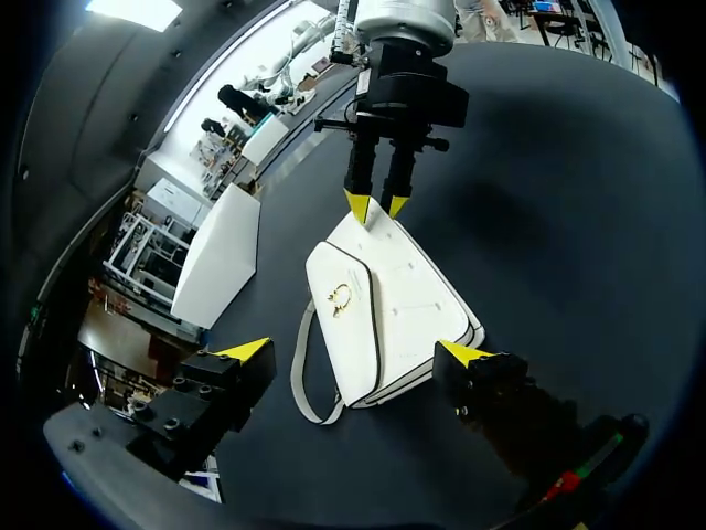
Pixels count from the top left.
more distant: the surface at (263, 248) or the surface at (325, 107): The surface at (325, 107).
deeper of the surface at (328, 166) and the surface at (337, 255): The surface at (328, 166).
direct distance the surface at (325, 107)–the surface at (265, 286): 102.9 centimetres.
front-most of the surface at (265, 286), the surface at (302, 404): The surface at (302, 404).
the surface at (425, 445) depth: 15.9 centimetres.
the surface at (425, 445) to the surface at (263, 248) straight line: 56.3 centimetres.
